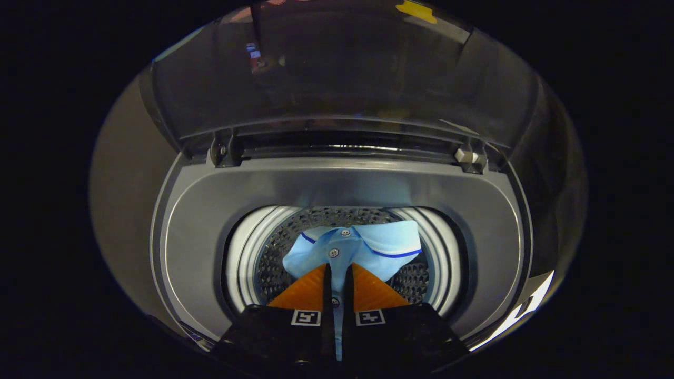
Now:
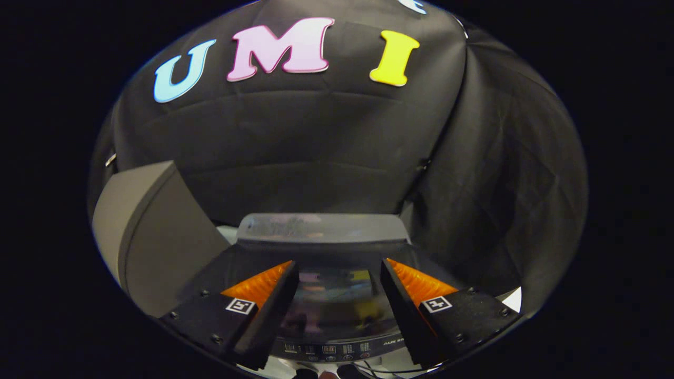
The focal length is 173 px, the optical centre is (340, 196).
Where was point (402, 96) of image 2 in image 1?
out of view
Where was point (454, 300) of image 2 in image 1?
on the gripper
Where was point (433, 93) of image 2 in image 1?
out of view
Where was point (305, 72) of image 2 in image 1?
out of view
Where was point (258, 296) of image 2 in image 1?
on the gripper
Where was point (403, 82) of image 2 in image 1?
out of view
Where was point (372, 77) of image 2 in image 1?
out of view
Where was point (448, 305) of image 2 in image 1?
on the gripper
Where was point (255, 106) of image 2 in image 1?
out of view
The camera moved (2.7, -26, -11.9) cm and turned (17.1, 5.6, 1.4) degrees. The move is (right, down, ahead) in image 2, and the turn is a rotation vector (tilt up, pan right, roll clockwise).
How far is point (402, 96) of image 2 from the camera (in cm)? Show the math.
Same point in image 1: out of view, so can't triangulate
Estimated depth ~ 42.6 cm
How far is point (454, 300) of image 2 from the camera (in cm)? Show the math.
Same point in image 1: it moves with the camera, so can't triangulate
Estimated depth ~ 6.1 cm
